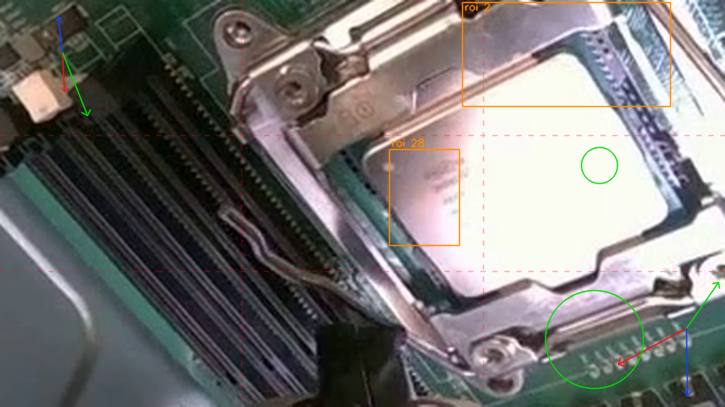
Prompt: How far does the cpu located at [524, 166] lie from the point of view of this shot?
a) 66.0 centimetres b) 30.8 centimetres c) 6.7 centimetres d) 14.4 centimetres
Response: d) 14.4 centimetres

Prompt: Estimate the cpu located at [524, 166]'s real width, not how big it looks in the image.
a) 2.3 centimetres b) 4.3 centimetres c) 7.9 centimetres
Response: b) 4.3 centimetres

